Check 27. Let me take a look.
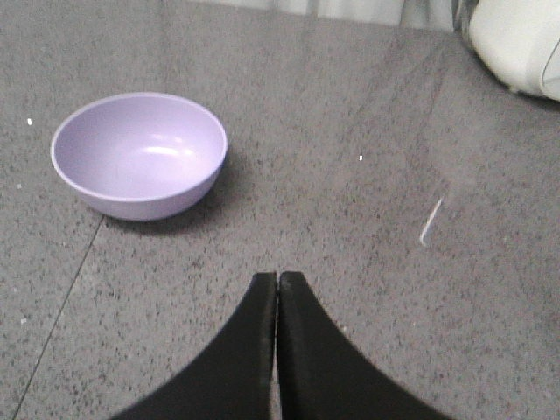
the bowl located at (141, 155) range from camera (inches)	16
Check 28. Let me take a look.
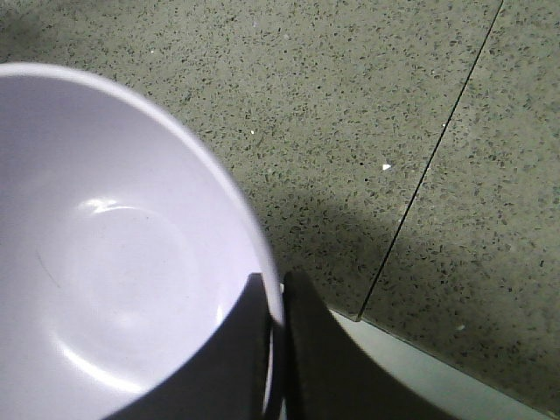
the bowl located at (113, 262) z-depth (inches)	6
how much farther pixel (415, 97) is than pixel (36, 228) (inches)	4
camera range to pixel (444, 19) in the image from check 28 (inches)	11
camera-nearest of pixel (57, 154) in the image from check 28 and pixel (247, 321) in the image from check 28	pixel (247, 321) in the image from check 28
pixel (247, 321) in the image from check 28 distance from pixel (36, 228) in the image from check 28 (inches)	4
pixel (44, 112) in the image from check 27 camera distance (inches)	18
